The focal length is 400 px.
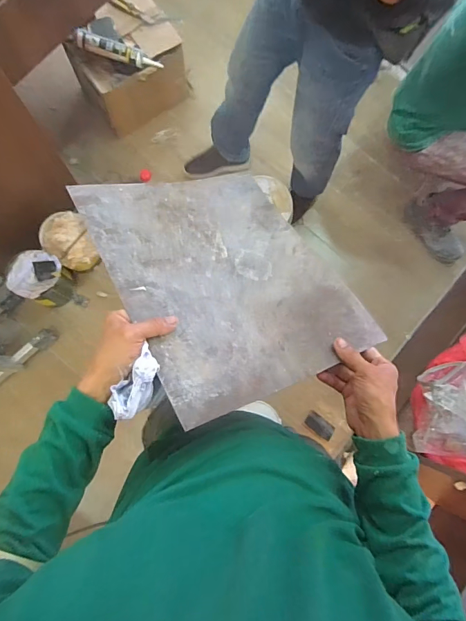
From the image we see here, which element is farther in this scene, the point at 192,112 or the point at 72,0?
the point at 192,112

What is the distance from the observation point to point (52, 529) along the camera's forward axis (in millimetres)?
408

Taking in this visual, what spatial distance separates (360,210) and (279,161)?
1.234 ft

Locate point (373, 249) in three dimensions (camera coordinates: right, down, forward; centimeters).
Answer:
(56.9, -24.2, 163.8)

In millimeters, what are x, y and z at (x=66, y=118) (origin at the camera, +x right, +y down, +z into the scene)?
(-702, -804, 1713)

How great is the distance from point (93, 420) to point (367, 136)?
5.660 ft

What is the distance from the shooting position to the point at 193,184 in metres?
0.694

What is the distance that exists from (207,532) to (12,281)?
1.217 meters

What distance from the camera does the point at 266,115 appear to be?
1.431 m

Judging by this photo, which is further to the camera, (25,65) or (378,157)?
(378,157)

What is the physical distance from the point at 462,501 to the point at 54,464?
1.372 m

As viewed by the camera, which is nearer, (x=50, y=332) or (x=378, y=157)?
(x=50, y=332)

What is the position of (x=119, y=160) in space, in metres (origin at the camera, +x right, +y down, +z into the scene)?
(-0.432, -0.570, 1.544)

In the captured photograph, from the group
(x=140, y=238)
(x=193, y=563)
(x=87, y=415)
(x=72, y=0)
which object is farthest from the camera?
(x=72, y=0)

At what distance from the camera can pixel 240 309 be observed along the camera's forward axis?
547 mm

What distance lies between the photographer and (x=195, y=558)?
0.879 feet

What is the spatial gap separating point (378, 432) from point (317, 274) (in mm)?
250

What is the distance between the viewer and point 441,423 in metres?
1.046

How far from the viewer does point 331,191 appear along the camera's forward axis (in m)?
1.599

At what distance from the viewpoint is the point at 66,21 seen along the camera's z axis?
40.97 inches

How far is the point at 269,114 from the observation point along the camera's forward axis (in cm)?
142.4

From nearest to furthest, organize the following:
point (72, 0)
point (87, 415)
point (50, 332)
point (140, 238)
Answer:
point (87, 415), point (140, 238), point (72, 0), point (50, 332)

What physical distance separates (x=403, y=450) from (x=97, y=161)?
56.90 inches
